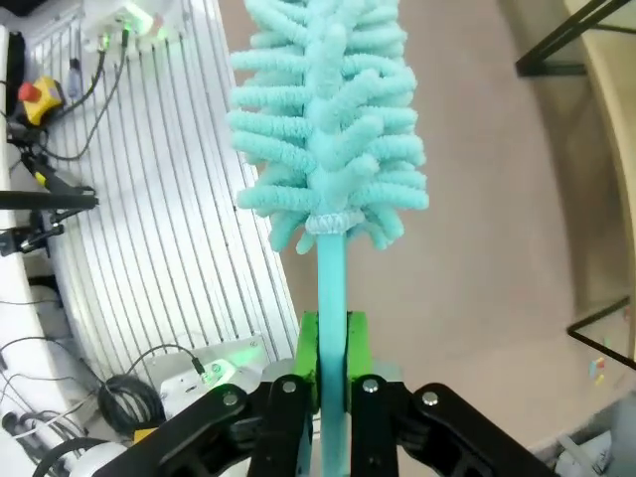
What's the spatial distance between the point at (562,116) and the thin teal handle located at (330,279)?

52.1 centimeters

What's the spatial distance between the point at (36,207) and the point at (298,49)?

43.7 centimeters

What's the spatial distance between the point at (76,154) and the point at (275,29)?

69.5 centimeters

